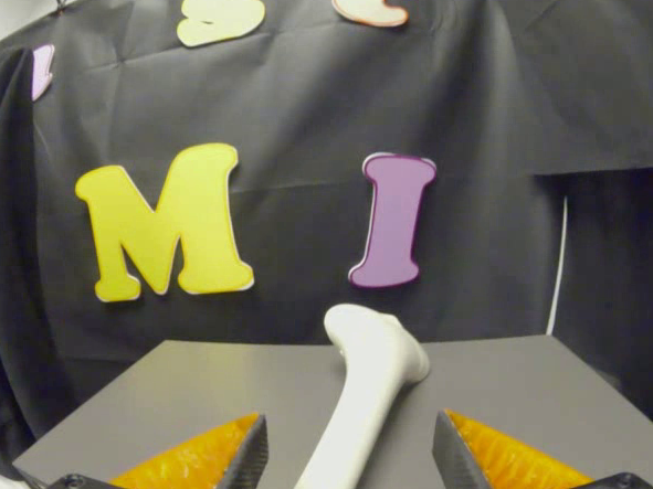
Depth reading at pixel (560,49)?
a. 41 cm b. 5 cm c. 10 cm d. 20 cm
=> a. 41 cm
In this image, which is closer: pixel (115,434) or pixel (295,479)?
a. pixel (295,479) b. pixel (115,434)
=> a. pixel (295,479)
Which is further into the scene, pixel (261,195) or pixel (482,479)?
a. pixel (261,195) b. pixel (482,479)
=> a. pixel (261,195)
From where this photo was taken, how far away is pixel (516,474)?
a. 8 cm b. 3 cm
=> a. 8 cm
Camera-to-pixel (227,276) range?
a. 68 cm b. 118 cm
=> a. 68 cm
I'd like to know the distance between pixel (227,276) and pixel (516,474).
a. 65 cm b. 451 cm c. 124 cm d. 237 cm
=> a. 65 cm
